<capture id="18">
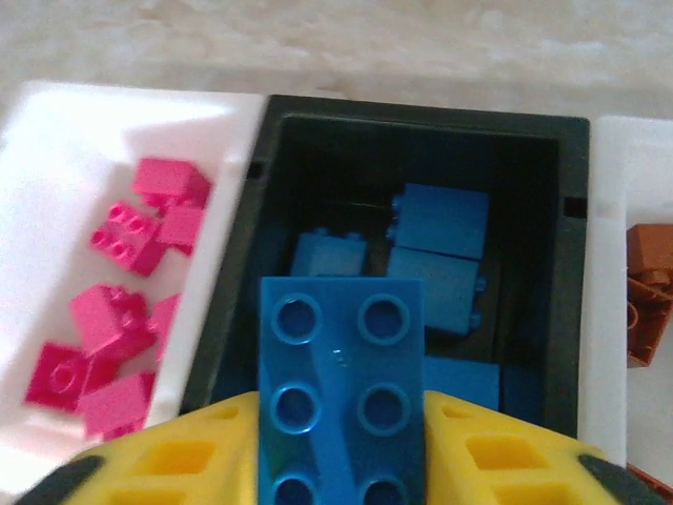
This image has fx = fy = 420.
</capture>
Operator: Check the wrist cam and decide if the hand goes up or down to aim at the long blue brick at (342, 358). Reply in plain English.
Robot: Head up to aim at the long blue brick at (342, 358).
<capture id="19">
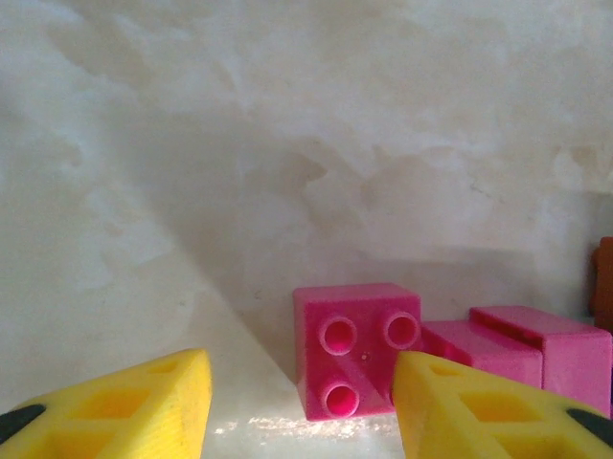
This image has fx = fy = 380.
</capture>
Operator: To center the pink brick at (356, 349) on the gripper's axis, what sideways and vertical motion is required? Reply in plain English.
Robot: Jog 0.013 m right and 0.004 m up.
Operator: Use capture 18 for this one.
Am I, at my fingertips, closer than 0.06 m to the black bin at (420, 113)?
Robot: no
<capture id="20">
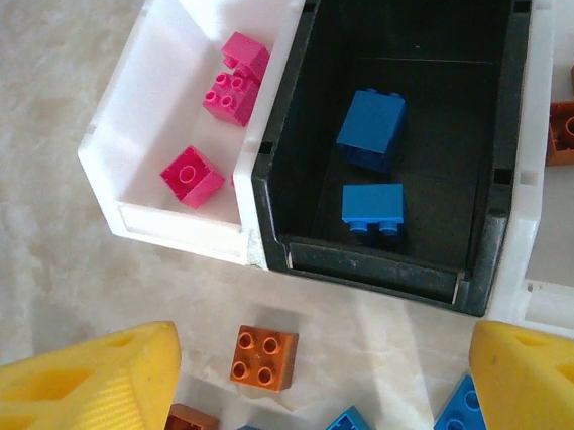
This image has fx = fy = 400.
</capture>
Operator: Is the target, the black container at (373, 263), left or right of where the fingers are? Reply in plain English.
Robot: Right!
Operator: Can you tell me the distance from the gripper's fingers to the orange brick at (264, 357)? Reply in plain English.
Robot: Distance is 0.151 m.
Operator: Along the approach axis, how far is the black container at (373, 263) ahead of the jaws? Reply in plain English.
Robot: The black container at (373, 263) is 0.101 m ahead.
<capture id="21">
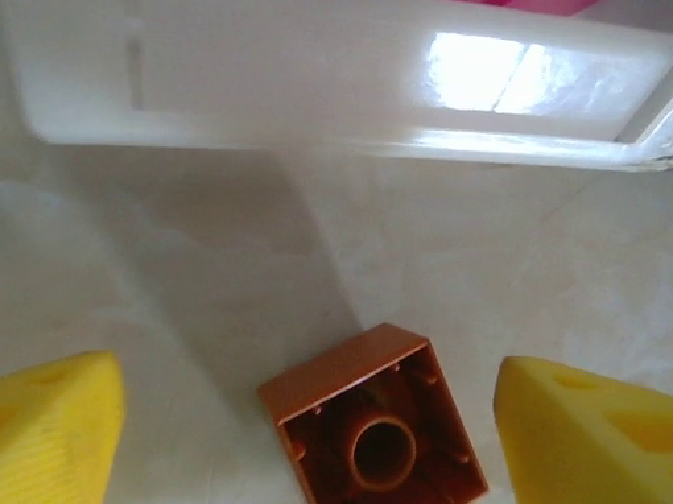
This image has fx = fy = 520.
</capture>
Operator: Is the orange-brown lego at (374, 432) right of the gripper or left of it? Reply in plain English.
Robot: Right, judging by the image.
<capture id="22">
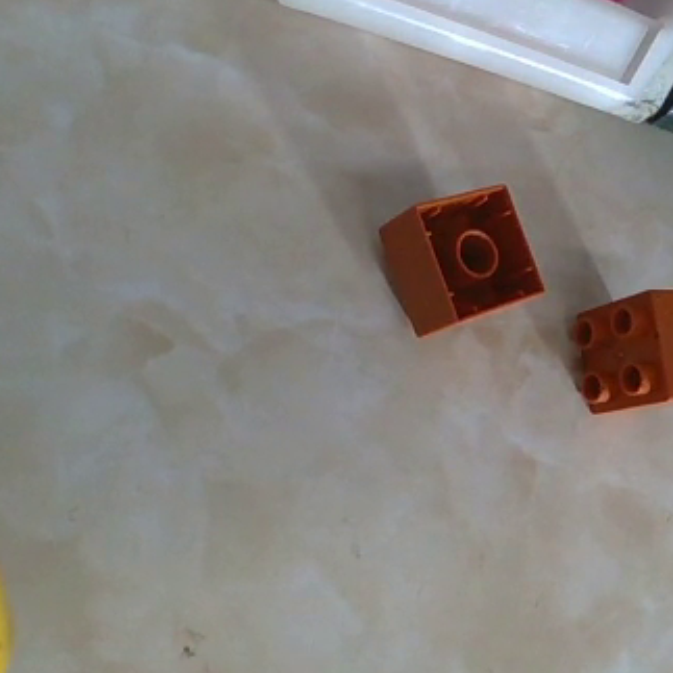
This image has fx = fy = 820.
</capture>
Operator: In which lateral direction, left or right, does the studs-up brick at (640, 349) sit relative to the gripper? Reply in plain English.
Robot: Hmm, right.
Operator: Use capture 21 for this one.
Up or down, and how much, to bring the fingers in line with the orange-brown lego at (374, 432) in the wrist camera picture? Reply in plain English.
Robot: Jog 0.012 m down.
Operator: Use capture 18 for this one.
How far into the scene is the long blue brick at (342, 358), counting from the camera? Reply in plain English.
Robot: I'd say 0.078 m.
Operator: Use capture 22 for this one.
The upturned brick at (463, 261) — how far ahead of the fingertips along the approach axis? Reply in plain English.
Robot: Something like 0.134 m.
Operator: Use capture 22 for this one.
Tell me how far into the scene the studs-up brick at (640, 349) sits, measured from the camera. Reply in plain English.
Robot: The studs-up brick at (640, 349) sits about 0.231 m away.
